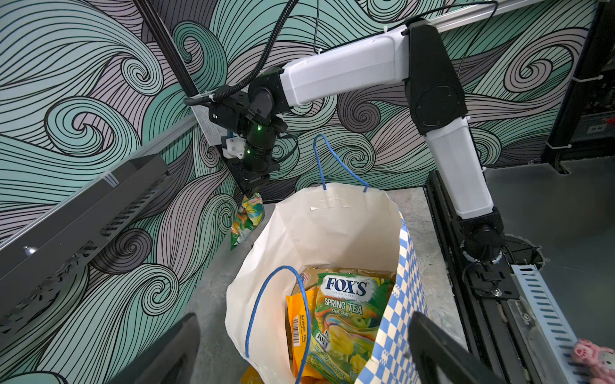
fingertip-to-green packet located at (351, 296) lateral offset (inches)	right: 3
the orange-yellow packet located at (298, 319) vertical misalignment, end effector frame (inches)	down: 11
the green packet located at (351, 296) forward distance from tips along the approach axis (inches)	7
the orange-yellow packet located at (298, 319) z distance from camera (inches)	16
